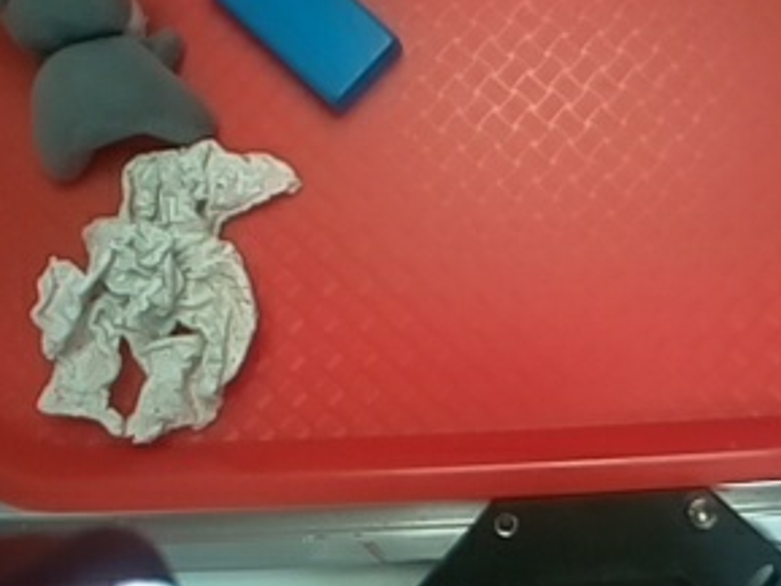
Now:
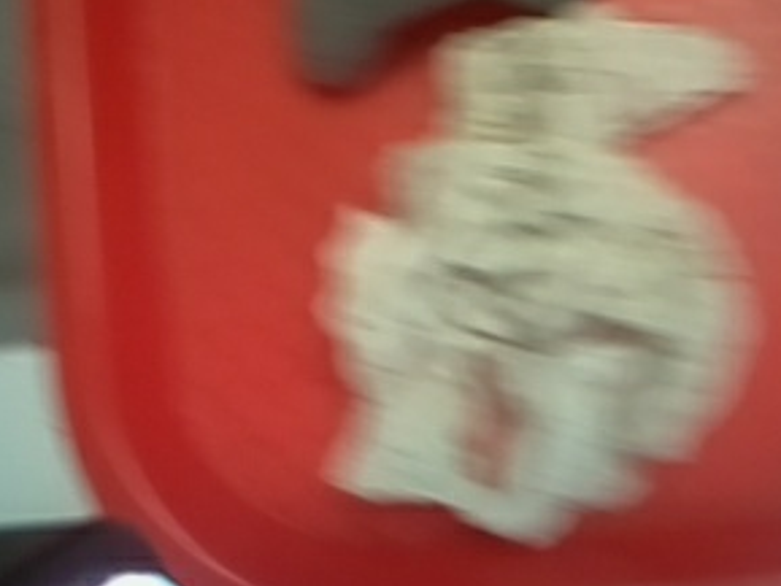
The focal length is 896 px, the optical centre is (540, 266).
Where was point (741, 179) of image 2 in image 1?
[292, 245]
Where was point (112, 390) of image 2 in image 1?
out of view
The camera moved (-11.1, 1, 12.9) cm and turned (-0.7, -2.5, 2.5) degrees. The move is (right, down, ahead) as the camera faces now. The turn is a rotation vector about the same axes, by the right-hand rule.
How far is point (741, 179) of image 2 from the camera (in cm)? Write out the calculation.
Match in image 1: (292, 245)
Lens distortion: small
With the camera's turn undone = (292, 245) rotated by (0.7, 2.5, -2.5) degrees = (333, 244)
Shift in x = 333 − 741 = -408 px
Pixels from centre = 333 − 540 = -207 px
Depth = (focal length × move right − pixels from centre × move ahead) / shift = (896 × (-11.1) − (-207) × 12.9) / (-408) = (-9945.6 − (-2670.3)) / (-408) = -7275.3 / (-408) = 17.8 cm
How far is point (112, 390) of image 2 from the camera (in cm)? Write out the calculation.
Match in image 1: out of view, so can't triangulate
Depth ≈ 17.3 cm
